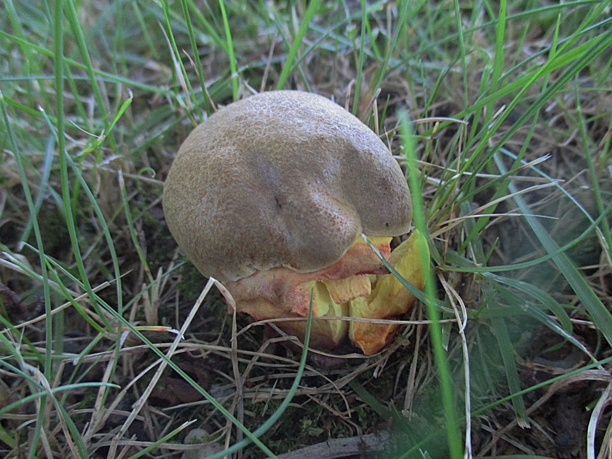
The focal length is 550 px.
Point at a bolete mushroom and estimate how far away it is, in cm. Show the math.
Position in the image: (288, 210)
Edge pixels: (209, 118), (391, 334)
Span in pixels = √((391 − 209)² + (334 − 118)²) = 282 px
Actual span ≈ 7.0 cm
Distance from the camera = focal length × actual span / span in pixels = 550 × 7.0 / 282 = 13.7 cm
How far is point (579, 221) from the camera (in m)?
0.167
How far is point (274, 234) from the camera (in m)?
0.131
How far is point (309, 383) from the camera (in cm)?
15.3
